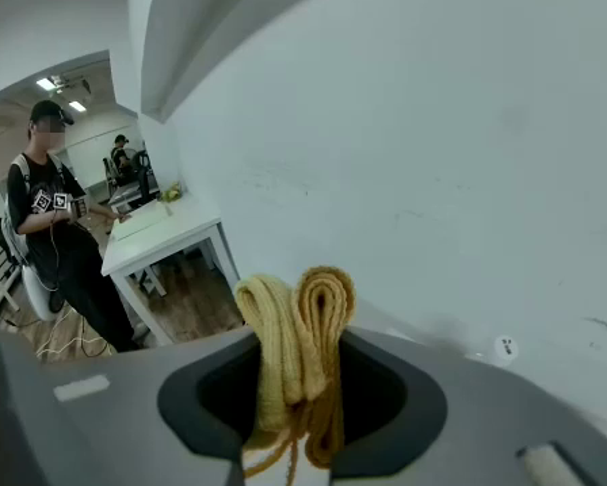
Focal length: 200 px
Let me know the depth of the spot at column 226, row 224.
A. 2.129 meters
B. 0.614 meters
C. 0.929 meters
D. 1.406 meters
C
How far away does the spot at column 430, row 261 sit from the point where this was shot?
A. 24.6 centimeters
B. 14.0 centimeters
A
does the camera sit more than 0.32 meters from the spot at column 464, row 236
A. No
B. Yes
A
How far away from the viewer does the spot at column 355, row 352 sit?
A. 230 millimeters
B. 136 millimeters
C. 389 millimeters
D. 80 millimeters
D
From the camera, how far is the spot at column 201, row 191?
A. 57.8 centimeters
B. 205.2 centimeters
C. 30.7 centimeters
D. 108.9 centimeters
D
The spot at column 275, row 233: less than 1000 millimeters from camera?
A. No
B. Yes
B
